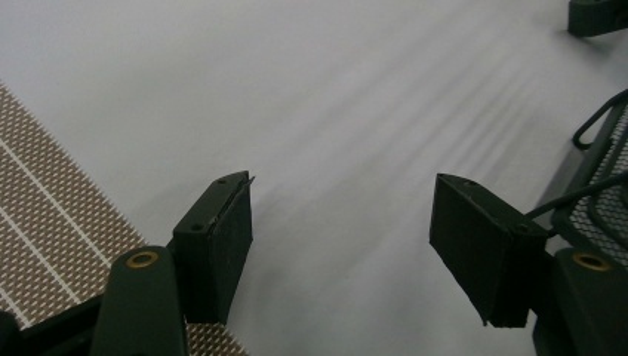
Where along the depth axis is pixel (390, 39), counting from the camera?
16 cm

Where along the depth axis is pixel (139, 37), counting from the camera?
14 cm

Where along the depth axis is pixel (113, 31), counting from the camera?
14 cm

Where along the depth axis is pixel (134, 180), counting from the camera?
12 cm

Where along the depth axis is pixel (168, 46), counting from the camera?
14 cm

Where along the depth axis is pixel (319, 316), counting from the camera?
11 cm

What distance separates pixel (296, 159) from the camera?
13 cm

